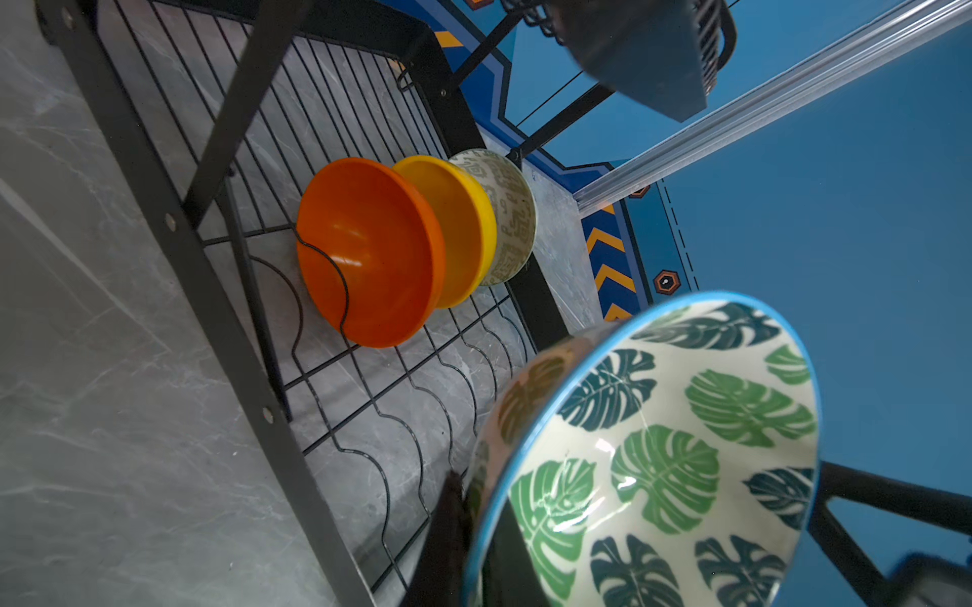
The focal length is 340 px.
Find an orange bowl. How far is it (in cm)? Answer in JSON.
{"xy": [366, 218], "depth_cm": 22.9}
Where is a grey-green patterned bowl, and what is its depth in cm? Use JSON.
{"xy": [646, 447], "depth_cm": 13.5}
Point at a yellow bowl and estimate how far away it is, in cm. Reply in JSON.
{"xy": [453, 192], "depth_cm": 23.6}
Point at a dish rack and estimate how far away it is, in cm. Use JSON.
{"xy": [238, 93], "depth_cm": 10.3}
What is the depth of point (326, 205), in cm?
22.5
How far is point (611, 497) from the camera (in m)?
0.136
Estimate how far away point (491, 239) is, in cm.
24.9
